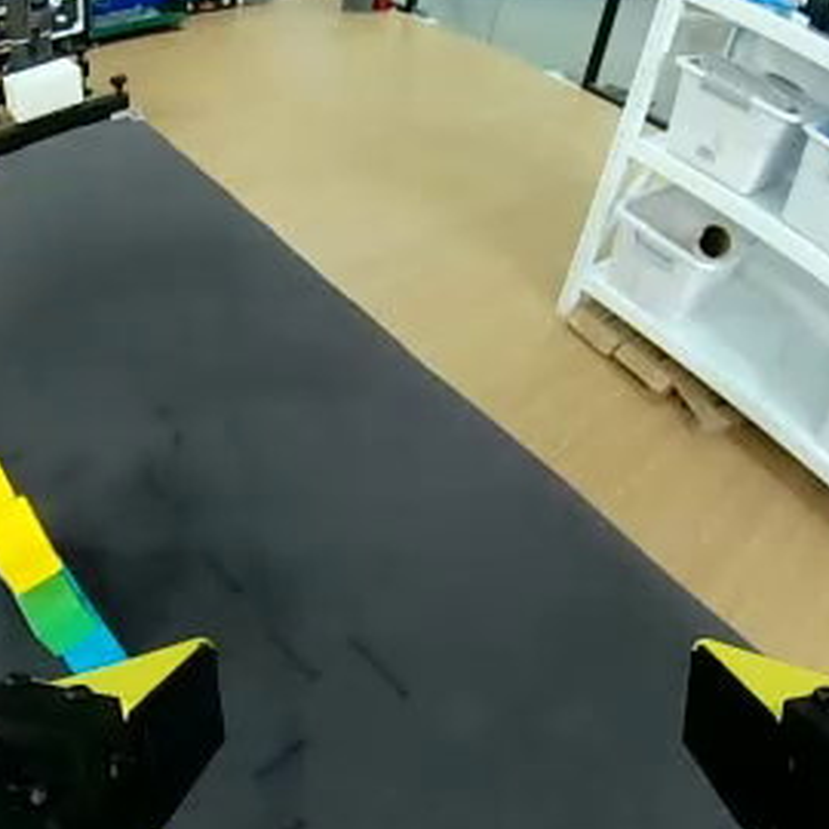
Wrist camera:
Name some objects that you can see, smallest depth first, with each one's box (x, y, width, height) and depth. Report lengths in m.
green cube: [15, 568, 86, 89]; 0.256 m
white plastic bin: [669, 55, 145, 138]; 1.172 m
white plastic bin: [608, 187, 132, 132]; 1.421 m

